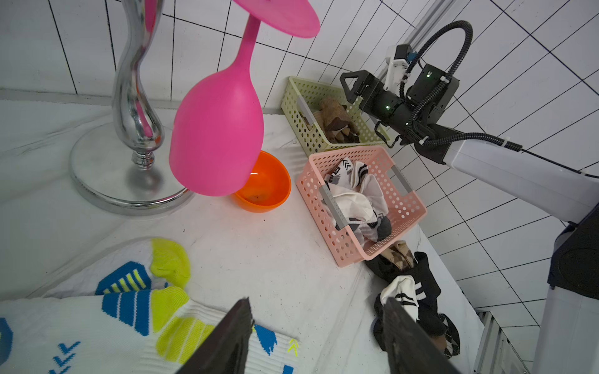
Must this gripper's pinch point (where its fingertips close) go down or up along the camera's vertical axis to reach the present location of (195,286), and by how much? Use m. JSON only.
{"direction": "down", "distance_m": 0.072}

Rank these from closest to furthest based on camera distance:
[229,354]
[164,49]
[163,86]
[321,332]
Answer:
[229,354] < [321,332] < [164,49] < [163,86]

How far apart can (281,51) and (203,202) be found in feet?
1.146

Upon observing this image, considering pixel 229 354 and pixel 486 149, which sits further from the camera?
pixel 486 149

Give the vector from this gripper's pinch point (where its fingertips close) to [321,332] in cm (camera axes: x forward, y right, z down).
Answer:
(23.4, 1.7, 16.2)

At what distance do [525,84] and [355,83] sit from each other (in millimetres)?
392

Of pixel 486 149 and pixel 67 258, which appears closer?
pixel 67 258

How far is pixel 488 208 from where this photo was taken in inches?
22.20

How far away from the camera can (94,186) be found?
25.6cm

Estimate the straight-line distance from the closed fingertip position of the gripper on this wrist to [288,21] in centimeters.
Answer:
13.8

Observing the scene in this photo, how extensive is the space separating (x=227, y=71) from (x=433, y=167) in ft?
2.161

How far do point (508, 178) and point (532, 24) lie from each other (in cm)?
39.6

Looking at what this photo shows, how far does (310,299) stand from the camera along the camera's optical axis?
347 millimetres

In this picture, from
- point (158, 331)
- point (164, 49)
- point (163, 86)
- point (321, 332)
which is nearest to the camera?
point (158, 331)

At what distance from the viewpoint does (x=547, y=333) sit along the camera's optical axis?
0.950 ft

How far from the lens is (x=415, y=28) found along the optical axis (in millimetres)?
602

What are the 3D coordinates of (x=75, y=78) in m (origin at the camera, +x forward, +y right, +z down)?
(0.330, -0.369, -0.162)

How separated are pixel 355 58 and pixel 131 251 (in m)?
0.636

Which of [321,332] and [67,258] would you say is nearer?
[67,258]

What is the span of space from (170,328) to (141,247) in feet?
0.315

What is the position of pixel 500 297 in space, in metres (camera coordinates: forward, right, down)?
(0.573, 0.520, 0.281)

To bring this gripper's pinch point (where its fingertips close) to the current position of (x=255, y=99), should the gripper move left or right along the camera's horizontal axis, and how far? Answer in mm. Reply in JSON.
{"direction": "left", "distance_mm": 47}

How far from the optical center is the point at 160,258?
10.21 inches

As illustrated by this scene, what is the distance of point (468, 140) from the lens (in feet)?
1.141

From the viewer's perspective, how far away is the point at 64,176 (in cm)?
26.2

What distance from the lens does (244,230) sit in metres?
0.348

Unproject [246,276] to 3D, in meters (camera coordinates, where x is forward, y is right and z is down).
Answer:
(0.314, -0.095, 0.125)
